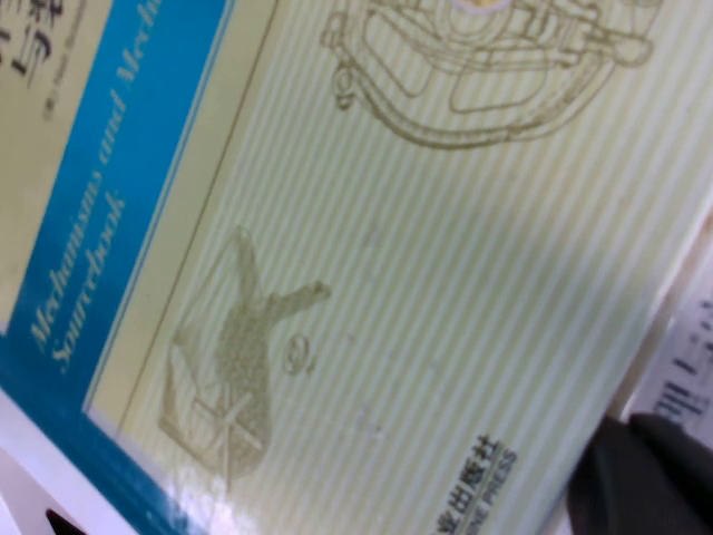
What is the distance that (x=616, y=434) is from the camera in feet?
0.340

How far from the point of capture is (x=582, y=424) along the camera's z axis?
112 mm

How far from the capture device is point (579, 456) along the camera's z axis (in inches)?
4.47

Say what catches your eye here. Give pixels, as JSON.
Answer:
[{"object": "cover", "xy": [423, 291]}]

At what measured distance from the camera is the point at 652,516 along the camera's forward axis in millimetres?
81

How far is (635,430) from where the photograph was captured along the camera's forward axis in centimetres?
10.6

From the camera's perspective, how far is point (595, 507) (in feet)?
0.325

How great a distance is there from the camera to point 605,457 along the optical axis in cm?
9.8
